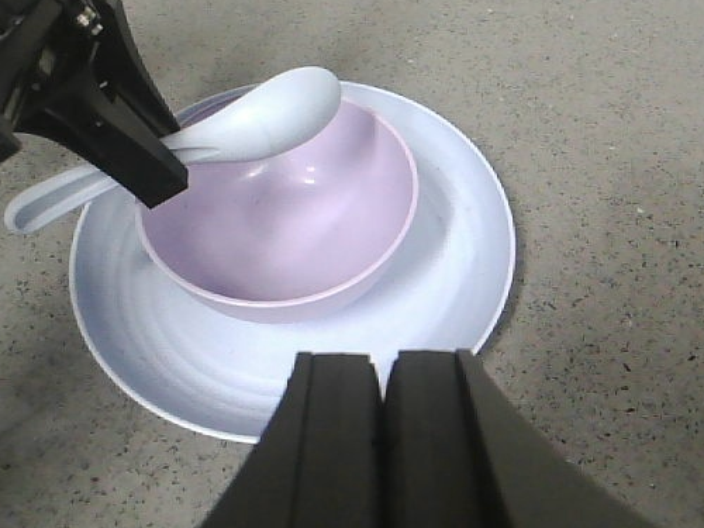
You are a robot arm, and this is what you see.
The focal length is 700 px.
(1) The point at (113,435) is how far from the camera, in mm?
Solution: 336 mm
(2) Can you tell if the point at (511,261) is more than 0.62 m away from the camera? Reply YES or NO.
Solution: NO
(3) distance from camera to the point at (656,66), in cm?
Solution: 46.4 cm
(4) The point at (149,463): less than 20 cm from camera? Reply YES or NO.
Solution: NO
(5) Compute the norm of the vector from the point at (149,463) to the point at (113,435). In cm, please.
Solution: 2.4 cm
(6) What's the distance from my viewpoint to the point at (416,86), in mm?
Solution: 459 mm
